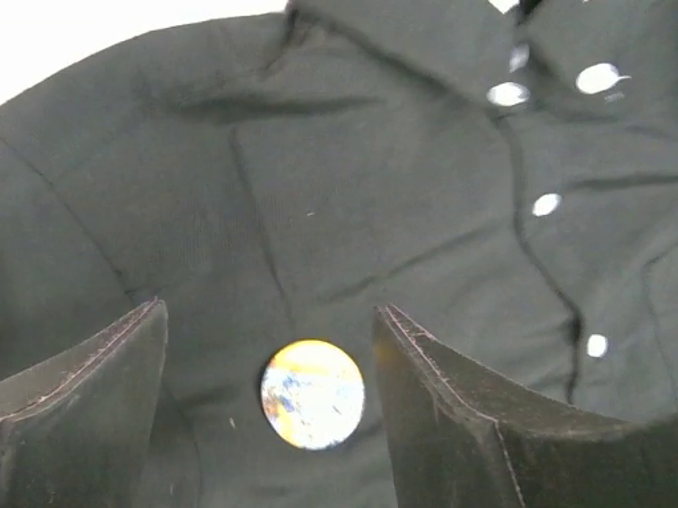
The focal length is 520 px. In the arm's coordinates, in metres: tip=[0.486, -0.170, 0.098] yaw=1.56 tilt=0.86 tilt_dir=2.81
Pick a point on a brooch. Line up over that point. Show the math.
Brooch: at (313, 394)
Where the gripper would land: (218, 284)
Error right in the image ≈ 0.041 m
Error up in the image ≈ -0.050 m
Image right, in the arm's axes = (cos(yaw), sin(yaw)) = (cos(1.56), sin(1.56)) = (0.011, 1.000)
Image up, in the arm's axes = (-sin(yaw), cos(yaw)) = (-1.000, 0.011)
Move = error right × image right + error up × image up = 0.041 × (0.011, 1.000) + (-0.050) × (-1.000, 0.011) = (0.050, 0.040) m
Goal = tip + move = (0.486, -0.170) + (0.050, 0.040) = (0.536, -0.130) m
Length of the move = √(0.050² + 0.040²) = 0.064 m
Lined up to begin with (within 0.02 m)? 0.064 ≥ 0.02, so no
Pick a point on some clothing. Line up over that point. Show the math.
Clothing: at (262, 163)
Where the gripper would land: (218, 284)
Error right in the image ≈ 0.017 m
Error up in the image ≈ 0.049 m
Image right, in the arm's axes = (cos(yaw), sin(yaw)) = (cos(1.56), sin(1.56)) = (0.011, 1.000)
Image up, in the arm's axes = (-sin(yaw), cos(yaw)) = (-1.000, 0.011)
Move = error right × image right + error up × image up = 0.017 × (0.011, 1.000) + 0.049 × (-1.000, 0.011) = (-0.049, 0.018) m
Goal = tip + move = (0.486, -0.170) + (-0.049, 0.018) = (0.437, -0.152) m
Length of the move = √((-0.049)² + 0.018²) = 0.052 m
Lined up to begin with (within 0.02 m)? 0.052 ≥ 0.02, so no
